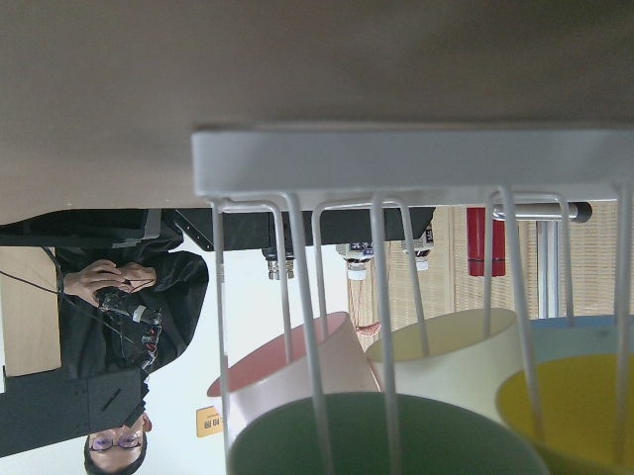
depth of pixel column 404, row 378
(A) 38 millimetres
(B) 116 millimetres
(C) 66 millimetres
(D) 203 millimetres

(D)

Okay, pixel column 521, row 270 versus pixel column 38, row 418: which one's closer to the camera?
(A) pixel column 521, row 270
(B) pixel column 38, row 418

(A)

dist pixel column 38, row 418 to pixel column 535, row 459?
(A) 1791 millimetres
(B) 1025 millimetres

(B)

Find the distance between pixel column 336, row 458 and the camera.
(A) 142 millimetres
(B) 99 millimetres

(A)

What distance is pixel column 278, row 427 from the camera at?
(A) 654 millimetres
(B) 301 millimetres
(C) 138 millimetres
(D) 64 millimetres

(C)

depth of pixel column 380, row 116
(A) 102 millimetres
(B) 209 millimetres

(A)

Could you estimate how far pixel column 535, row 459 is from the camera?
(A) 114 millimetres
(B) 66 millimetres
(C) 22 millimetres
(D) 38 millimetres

(A)

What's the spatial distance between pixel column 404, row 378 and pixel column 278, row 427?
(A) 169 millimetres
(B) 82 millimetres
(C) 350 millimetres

(B)

